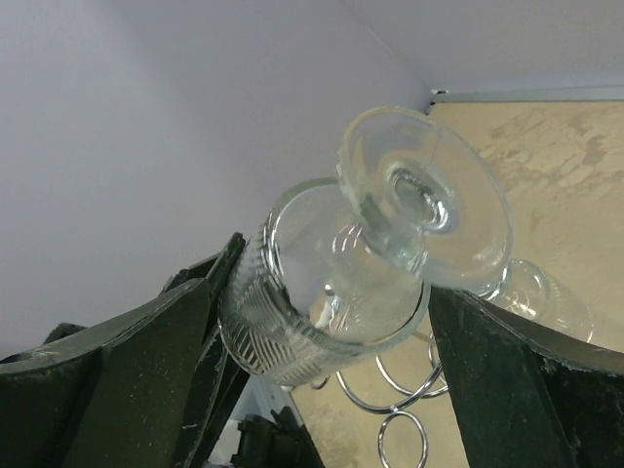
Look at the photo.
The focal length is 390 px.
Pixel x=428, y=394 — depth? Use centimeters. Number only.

53.7

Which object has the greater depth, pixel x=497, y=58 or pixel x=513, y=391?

pixel x=497, y=58

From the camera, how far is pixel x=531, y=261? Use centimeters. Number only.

51.0

